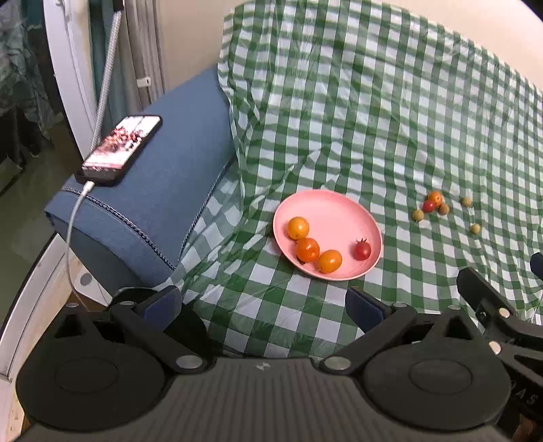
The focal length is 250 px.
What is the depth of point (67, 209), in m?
0.234
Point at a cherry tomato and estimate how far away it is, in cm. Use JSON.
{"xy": [308, 251], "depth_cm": 38.7}
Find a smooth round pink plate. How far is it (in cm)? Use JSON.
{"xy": [338, 221], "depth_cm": 46.4}
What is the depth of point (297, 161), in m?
0.575
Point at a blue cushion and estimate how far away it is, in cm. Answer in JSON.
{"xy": [142, 218], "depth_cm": 27.4}
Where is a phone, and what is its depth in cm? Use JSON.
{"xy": [110, 160], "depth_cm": 27.9}
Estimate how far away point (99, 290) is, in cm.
74.7
